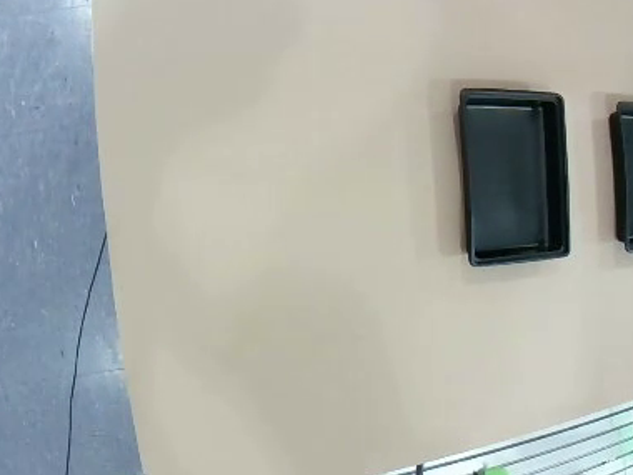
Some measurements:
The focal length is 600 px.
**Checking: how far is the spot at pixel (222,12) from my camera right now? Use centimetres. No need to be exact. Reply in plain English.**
From where the picture was taken, the spot at pixel (222,12) is about 56 cm away.

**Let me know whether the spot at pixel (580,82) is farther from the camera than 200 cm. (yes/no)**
no

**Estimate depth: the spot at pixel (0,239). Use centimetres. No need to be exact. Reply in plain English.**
The spot at pixel (0,239) has a depth from the camera of 130 cm.

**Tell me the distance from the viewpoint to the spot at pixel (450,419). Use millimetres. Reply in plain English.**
Measured from the camera, the spot at pixel (450,419) is 654 mm away.

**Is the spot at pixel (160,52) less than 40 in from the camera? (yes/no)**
yes

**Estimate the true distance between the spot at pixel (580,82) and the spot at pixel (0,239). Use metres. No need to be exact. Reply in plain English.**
The 3D distance between the spot at pixel (580,82) and the spot at pixel (0,239) comes to 1.25 m.

